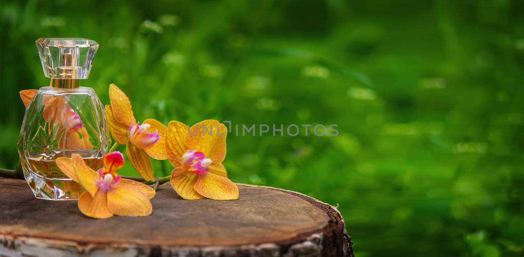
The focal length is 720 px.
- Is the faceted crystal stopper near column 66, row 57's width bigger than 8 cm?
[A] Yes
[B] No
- B
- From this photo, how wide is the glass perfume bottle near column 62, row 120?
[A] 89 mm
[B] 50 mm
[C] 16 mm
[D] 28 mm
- B
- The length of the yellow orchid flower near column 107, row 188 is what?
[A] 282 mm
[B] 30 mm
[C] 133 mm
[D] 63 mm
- D
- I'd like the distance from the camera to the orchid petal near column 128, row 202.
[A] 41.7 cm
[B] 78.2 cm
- A
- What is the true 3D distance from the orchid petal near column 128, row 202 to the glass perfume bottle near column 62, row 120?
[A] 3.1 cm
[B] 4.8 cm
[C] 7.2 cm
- C
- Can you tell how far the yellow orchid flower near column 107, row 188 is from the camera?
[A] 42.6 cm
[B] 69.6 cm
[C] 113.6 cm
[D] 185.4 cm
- A
